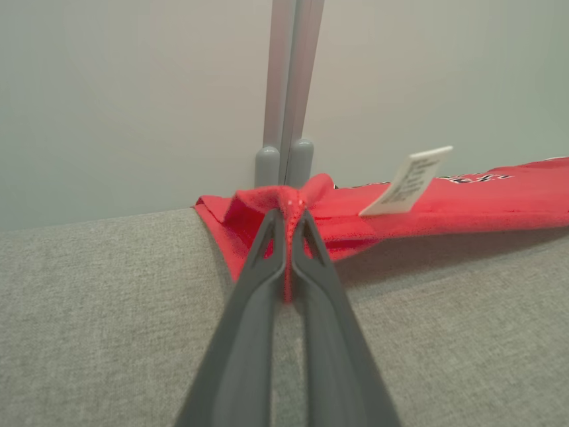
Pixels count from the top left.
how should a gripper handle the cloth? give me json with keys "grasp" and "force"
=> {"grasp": "pinch a fold or raised edge between the fingertips", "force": "gentle but firm enough that it doesn't slip"}
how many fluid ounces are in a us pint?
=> there are 16 us fluid ounces in a us pint.
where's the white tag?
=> attached to the red fabric
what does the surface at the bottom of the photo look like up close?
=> it's grey with a fine, speckled, fabric-like texture.
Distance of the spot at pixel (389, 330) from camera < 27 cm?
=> yes
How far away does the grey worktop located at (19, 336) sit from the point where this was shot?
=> 12.2 cm
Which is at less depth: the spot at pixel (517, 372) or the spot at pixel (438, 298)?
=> the spot at pixel (517, 372)
